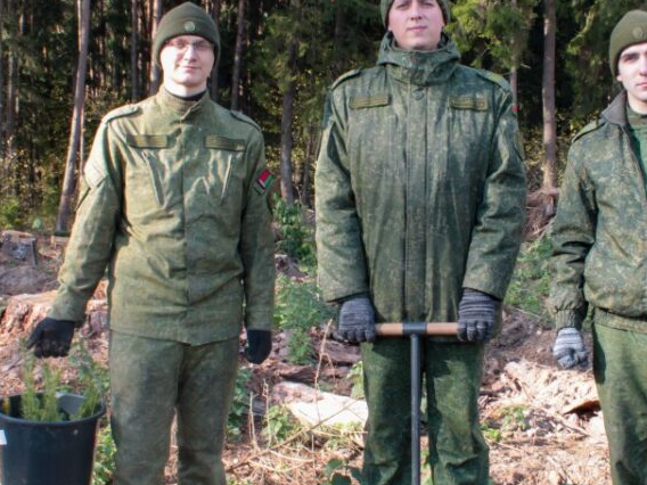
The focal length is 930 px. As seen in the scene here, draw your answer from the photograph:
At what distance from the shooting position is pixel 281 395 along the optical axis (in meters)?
6.41

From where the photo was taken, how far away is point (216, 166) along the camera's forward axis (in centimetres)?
353

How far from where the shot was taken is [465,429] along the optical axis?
351cm

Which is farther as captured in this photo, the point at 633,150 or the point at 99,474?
the point at 99,474

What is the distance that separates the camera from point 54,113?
3039cm

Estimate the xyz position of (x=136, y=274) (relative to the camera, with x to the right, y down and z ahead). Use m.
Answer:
(-0.68, 0.12, 3.47)

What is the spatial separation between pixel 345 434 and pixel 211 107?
280cm

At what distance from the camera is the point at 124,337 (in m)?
3.47

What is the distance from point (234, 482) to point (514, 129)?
2.62 meters

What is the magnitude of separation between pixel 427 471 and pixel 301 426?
181cm

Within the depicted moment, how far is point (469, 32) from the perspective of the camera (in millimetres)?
21258

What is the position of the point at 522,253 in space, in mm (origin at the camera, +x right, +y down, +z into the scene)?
(2763, 150, 12791)

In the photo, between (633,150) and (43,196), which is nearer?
(633,150)

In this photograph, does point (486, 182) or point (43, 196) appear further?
point (43, 196)

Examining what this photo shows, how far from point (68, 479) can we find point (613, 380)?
2016mm

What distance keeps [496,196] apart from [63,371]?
450cm

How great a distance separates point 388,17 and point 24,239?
452 inches

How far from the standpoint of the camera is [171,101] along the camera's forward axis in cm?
354

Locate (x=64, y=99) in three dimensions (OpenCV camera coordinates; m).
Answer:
(-8.30, -4.60, 30.66)

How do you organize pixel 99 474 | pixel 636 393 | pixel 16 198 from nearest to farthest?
pixel 636 393, pixel 99 474, pixel 16 198

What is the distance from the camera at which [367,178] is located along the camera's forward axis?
3583mm

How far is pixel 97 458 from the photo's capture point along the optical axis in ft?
16.7

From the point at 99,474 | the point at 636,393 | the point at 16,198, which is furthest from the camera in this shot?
the point at 16,198
